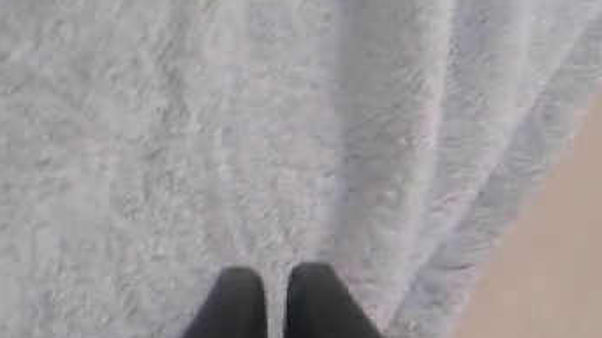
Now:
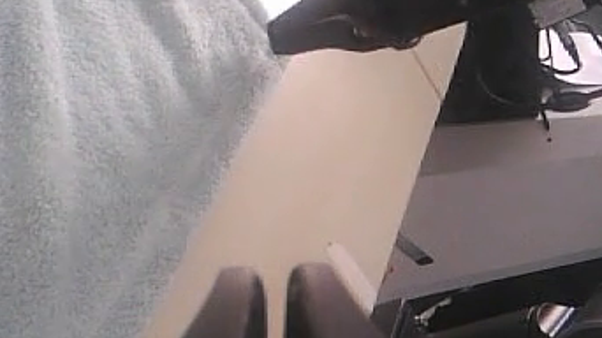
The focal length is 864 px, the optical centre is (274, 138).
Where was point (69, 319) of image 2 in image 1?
[527, 60]
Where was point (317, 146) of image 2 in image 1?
out of view
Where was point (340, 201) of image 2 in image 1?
out of view
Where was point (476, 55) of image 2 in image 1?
out of view
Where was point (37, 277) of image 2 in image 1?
[500, 8]
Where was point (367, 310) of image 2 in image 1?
out of view
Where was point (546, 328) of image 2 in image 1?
out of view
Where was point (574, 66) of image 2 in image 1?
out of view
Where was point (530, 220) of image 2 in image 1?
out of view
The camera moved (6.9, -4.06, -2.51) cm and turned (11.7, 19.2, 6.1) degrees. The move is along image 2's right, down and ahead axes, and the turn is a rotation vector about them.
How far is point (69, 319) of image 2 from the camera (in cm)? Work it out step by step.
Same point in image 1: (527, 60)
Lens distortion: small
Without the rotation = (527, 60) rotated by (-11.7, -19.2, -6.1) degrees = (230, 228)
Disparity in x = 230 - 69 = 161 px
Pixels from centre = 230 - 274 = -44 px
Depth = (focal length · move right - pixels from centre · move ahead) / disparity = (864 · 6.9 - (-44) · (-2.51)) / 161 = (5961.6 - 110.44) / 161 = 5851.16 / 161 = 36.3 cm
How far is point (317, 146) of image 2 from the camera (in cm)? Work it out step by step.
Same point in image 1: out of view, so can't triangulate
Estimated depth ≈ 58.7 cm
